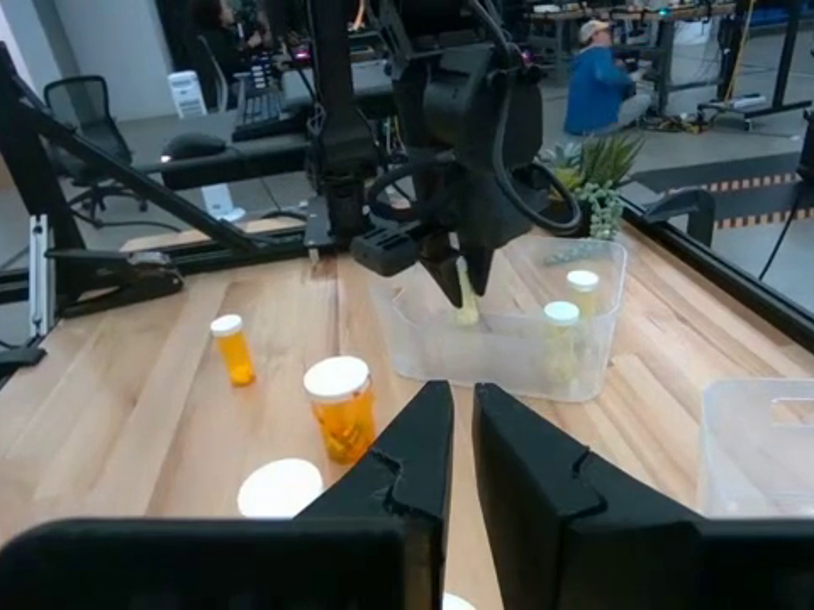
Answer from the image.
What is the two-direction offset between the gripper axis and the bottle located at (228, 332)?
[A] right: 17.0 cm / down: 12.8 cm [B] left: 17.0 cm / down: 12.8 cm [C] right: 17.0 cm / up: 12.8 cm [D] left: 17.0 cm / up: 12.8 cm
B
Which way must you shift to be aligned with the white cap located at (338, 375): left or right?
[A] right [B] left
B
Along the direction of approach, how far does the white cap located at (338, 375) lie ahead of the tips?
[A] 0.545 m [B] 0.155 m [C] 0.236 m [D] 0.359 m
C
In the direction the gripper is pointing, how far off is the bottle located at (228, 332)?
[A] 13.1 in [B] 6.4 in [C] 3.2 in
A
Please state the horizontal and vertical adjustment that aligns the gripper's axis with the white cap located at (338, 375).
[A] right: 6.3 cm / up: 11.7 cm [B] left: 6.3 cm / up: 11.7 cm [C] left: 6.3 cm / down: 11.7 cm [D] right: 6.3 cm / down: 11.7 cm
C
